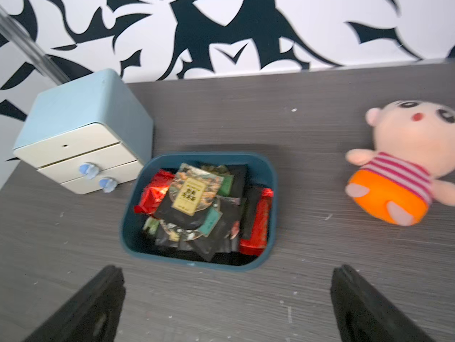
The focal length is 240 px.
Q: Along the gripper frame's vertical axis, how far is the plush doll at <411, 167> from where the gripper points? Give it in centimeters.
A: It's 8.4 cm down.
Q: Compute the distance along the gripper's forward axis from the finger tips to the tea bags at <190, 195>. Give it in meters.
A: Close to 0.236 m.
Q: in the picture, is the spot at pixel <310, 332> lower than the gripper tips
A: Yes.
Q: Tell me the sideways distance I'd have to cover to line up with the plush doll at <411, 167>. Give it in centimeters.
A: Something like 22.8 cm to the right.
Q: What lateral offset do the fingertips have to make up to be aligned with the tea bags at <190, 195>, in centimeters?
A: My estimate is 7.1 cm to the left.
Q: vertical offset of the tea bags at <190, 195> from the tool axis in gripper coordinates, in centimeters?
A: Shift 15.5 cm down.
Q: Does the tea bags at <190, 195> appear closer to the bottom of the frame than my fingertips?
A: No.
